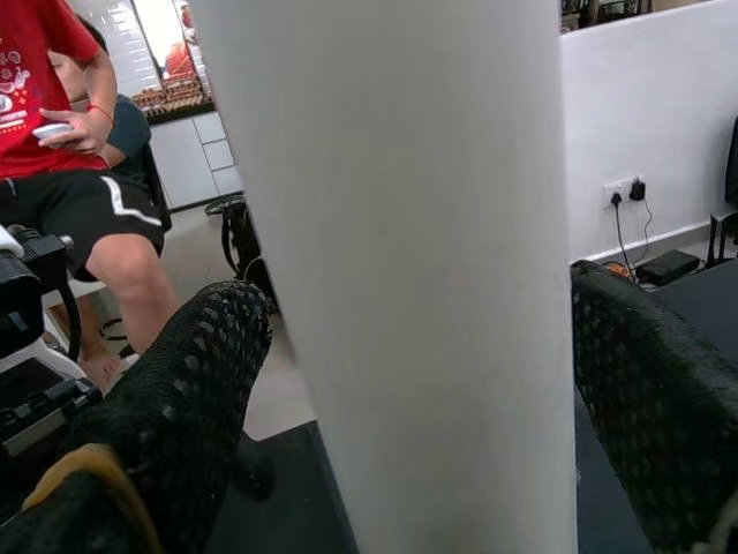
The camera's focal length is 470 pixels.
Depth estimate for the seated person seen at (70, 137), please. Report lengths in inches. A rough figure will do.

about 39 inches

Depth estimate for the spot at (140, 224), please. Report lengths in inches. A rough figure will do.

about 36 inches

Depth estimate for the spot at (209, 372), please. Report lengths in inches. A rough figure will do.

about 3 inches

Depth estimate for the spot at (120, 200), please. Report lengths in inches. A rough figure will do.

about 36 inches

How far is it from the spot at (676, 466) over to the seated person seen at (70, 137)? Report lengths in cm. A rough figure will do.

about 118 centimeters

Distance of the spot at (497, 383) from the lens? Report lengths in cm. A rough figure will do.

about 6 centimeters

